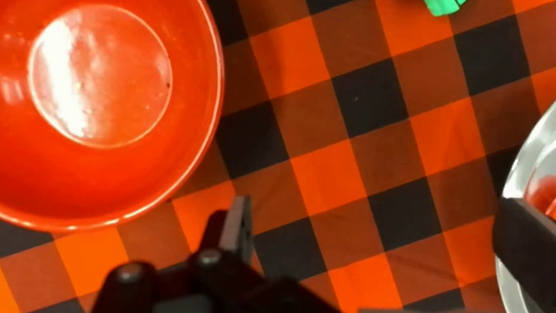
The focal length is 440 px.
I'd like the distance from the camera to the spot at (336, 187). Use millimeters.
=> 286 mm
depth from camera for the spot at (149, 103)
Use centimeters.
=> 27.7 cm
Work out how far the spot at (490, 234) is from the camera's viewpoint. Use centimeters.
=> 29.1 cm
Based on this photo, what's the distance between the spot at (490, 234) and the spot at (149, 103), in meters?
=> 0.237 m
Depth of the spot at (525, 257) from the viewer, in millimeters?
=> 138 mm
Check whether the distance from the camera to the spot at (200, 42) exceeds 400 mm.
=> No
